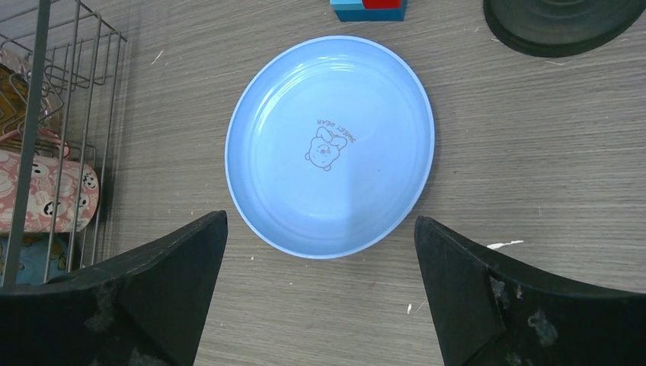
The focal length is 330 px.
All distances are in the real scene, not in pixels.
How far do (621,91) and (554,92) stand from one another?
0.040 metres

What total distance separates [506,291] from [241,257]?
0.299 metres

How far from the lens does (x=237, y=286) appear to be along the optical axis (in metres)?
0.337

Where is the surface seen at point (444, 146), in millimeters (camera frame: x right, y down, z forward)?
(100, -31, 276)

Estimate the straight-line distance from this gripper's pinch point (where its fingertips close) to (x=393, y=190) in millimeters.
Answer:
145

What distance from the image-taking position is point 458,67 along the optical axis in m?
0.279

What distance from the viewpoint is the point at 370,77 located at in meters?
0.299

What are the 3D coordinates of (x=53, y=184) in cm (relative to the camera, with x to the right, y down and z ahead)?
(-29.6, 0.0, 35.5)

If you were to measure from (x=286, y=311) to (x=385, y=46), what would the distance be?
0.267 meters

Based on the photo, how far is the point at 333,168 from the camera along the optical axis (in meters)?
0.307

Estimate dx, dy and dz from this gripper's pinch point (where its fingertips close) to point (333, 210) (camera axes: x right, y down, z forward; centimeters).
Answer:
(1.1, 0.8, 15.2)

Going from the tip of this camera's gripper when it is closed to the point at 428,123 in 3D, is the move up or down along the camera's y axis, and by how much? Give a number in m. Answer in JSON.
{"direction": "up", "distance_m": 0.065}

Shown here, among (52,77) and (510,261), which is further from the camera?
(52,77)

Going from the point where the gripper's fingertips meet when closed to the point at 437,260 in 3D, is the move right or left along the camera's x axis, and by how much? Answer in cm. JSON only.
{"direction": "right", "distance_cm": 4.4}

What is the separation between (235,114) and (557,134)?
277 millimetres

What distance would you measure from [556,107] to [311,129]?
0.202m

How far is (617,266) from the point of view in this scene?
0.224 metres

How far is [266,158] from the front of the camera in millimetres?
334

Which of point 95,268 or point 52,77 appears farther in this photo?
point 52,77

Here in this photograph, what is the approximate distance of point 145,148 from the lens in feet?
1.353

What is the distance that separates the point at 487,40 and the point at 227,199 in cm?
28.9

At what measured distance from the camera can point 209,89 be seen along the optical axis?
38.3cm

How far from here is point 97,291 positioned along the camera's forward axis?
0.217 feet

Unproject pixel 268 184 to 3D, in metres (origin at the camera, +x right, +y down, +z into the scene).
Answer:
(-0.056, 0.000, 0.329)

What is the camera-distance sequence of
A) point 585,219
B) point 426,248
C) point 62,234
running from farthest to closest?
point 62,234 → point 585,219 → point 426,248

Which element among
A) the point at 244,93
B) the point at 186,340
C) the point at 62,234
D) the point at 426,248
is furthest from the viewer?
the point at 62,234
